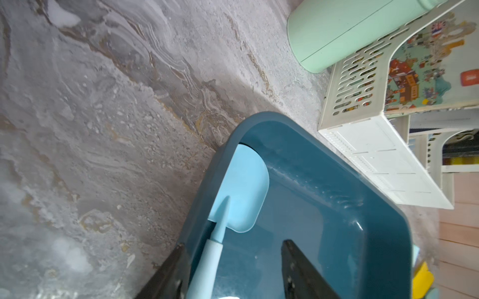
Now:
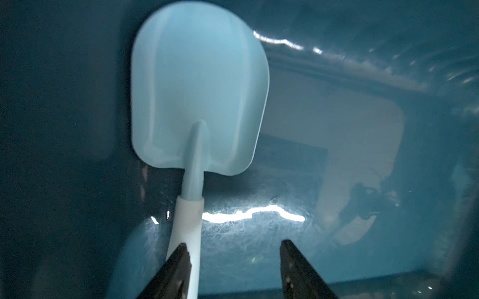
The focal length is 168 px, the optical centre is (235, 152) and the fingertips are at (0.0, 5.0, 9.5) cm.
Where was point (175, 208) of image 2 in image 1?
[204, 247]
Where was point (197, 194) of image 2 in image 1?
[221, 238]
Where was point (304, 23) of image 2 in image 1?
[282, 163]
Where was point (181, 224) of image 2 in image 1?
[209, 258]
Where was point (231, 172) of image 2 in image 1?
[240, 230]
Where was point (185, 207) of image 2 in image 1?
[212, 246]
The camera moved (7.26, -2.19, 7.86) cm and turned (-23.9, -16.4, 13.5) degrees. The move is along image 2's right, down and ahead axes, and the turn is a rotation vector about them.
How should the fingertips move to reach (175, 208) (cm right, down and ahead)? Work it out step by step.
Same point in image 1: (204, 247)
Lens distortion: small
Without the rotation = (204, 247) rotated by (23.9, 16.4, -13.5) degrees = (266, 167)
Parallax in x = 266 − 175 = 91 px
Pixels from centre = 266 − 235 = 31 px
Depth = (focal length × move right − pixels from centre × move ahead) / parallax = (168 × 7.26 − 31 × 7.86) / 91 = (1219.68 − 243.66) / 91 = 976.02 / 91 = 10.7 cm
Right of the camera ≈ -3.8 cm
Down from the camera ≈ 3.3 cm
From the fingertips = (right, down, depth) − fingertips = (-3.8, 3.3, 10.7) − (0.0, 5.0, 9.5) = (-3.8, -1.7, 1.2) cm
Between the fingers? no
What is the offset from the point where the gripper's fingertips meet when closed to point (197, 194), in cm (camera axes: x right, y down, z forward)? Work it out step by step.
Same point in image 1: (221, 238)
Lens distortion: small
Without the rotation = (221, 238) rotated by (23.9, 16.4, -13.5) degrees = (280, 158)
Parallax in x = 280 − 197 = 83 px
Pixels from centre = 280 − 235 = 45 px
Depth = (focal length × move right − pixels from centre × move ahead) / parallax = (168 × 7.26 − 45 × 7.86) / 83 = (1219.68 − 353.7) / 83 = 865.98 / 83 = 10.4 cm
Right of the camera ≈ -2.4 cm
Down from the camera ≈ 2.4 cm
From the fingertips = (right, down, depth) − fingertips = (-2.4, 2.4, 10.4) − (0.0, 5.0, 9.5) = (-2.4, -2.6, 0.9) cm
Between the fingers? no
